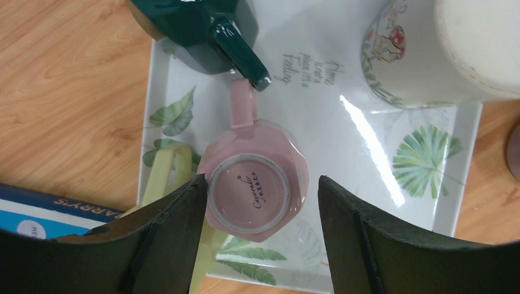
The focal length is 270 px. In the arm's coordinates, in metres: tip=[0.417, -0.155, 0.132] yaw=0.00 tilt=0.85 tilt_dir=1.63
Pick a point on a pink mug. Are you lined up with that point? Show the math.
Pink mug: at (253, 163)
Spot straight below the gripper: (262, 180)
Gap right in the image ≈ -0.004 m
Gap up in the image ≈ 0.010 m
Image right, in the arm's axes = (cos(yaw), sin(yaw)) = (cos(0.00), sin(0.00)) = (1.000, 0.000)
Image up, in the arm's axes = (-sin(yaw), cos(yaw)) = (0.000, 1.000)
Move = gap right × image right + gap up × image up = -0.004 × (1.000, 0.000) + 0.010 × (0.000, 1.000) = (-0.004, 0.010) m
New position = tip + move = (0.417, -0.155) + (-0.004, 0.010) = (0.413, -0.145) m
Length of the move = √((-0.004)² + 0.010²) = 0.011 m
Lined up (within 0.02 m)? 0.011 < 0.02, so yes
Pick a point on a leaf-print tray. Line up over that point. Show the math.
Leaf-print tray: at (392, 151)
Spot straight below the gripper: (262, 180)
Gap right in the image ≈ 0.121 m
Gap up in the image ≈ 0.013 m
Image right, in the arm's axes = (cos(yaw), sin(yaw)) = (cos(0.00), sin(0.00)) = (1.000, 0.000)
Image up, in the arm's axes = (-sin(yaw), cos(yaw)) = (0.000, 1.000)
Move = gap right × image right + gap up × image up = 0.121 × (1.000, 0.000) + 0.013 × (0.000, 1.000) = (0.121, 0.013) m
New position = tip + move = (0.417, -0.155) + (0.121, 0.013) = (0.538, -0.142) m
Length of the move = √(0.121² + 0.013²) = 0.122 m
Lined up before the move (within 0.02 m)? 0.122 ≥ 0.02, so no
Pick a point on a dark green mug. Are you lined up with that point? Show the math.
Dark green mug: at (208, 27)
Spot straight below the gripper: (262, 180)
Gap right in the image ≈ -0.036 m
Gap up in the image ≈ 0.094 m
Image right, in the arm's axes = (cos(yaw), sin(yaw)) = (cos(0.00), sin(0.00)) = (1.000, 0.000)
Image up, in the arm's axes = (-sin(yaw), cos(yaw)) = (0.000, 1.000)
Move = gap right × image right + gap up × image up = -0.036 × (1.000, 0.000) + 0.094 × (0.000, 1.000) = (-0.036, 0.094) m
New position = tip + move = (0.417, -0.155) + (-0.036, 0.094) = (0.381, -0.061) m
Length of the move = √((-0.036)² + 0.094²) = 0.101 m
Lined up (within 0.02 m)? 0.101 ≥ 0.02, so no
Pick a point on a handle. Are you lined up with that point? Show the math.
Handle: at (226, 36)
Spot straight below the gripper: (262, 180)
Gap right in the image ≈ -0.026 m
Gap up in the image ≈ 0.091 m
Image right, in the arm's axes = (cos(yaw), sin(yaw)) = (cos(0.00), sin(0.00)) = (1.000, 0.000)
Image up, in the arm's axes = (-sin(yaw), cos(yaw)) = (0.000, 1.000)
Move = gap right × image right + gap up × image up = -0.026 × (1.000, 0.000) + 0.091 × (0.000, 1.000) = (-0.026, 0.091) m
New position = tip + move = (0.417, -0.155) + (-0.026, 0.091) = (0.391, -0.064) m
Length of the move = √((-0.026)² + 0.091²) = 0.095 m
Lined up (within 0.02 m)? 0.095 ≥ 0.02, so no
